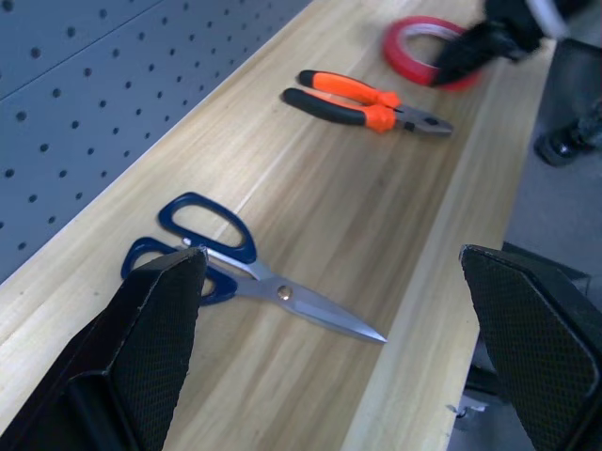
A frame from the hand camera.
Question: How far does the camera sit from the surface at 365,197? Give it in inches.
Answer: I'd say 12.0 in.

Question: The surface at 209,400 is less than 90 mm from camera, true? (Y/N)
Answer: N.

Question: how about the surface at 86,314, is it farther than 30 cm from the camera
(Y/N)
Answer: N.

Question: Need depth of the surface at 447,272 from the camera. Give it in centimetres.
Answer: About 27.3 cm.

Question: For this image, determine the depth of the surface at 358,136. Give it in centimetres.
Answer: I'd estimate 34.1 cm.

